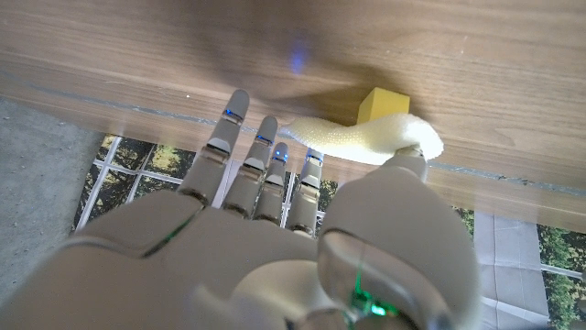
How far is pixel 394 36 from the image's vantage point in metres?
0.096

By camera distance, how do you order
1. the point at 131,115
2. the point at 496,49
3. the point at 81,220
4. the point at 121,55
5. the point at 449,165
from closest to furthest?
the point at 496,49 < the point at 121,55 < the point at 449,165 < the point at 131,115 < the point at 81,220

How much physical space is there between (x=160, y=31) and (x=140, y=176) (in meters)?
0.516

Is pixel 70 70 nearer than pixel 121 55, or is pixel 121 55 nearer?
pixel 121 55

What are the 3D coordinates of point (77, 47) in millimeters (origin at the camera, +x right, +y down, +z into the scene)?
(-178, -94, 165)

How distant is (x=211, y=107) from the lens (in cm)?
22.7

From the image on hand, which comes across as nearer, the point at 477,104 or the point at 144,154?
the point at 477,104

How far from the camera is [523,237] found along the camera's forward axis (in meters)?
0.467

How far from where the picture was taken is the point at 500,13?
0.254ft

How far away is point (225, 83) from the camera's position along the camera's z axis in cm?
17.1

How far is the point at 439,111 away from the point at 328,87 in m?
0.080

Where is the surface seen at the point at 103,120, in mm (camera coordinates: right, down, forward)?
(-381, -95, 402)

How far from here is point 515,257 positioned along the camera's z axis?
1.501 feet

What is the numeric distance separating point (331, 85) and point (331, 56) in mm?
27

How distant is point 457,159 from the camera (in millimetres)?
218

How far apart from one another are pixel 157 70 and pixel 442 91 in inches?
8.47

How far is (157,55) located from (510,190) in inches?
16.94

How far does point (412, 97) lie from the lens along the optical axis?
0.447 ft

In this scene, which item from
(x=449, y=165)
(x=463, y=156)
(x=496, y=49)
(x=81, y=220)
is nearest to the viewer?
(x=496, y=49)

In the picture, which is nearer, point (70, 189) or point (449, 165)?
point (449, 165)

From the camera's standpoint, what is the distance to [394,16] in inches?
3.43

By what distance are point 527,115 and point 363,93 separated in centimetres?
10.2

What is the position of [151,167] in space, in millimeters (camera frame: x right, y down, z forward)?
(-377, -12, 528)
